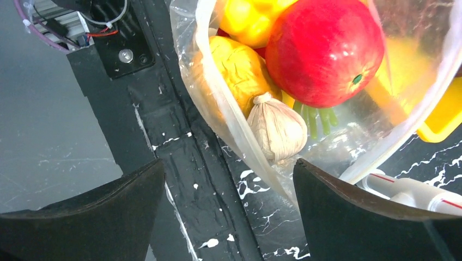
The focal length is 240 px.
**Question:** How far in the gripper's pointing direction does the yellow pepper @ <250, 16> lie beyond the fingertips in cm?
**Answer:** 10.4 cm forward.

**Question:** fingers to the garlic bulb @ <278, 125> how far
In cm, please.
**Answer:** Around 4.5 cm to the garlic bulb @ <278, 125>.

**Question:** What's the lateral misalignment of the yellow pepper @ <250, 16> relative to the jaws in cm?
**Answer:** Something like 1.8 cm right.

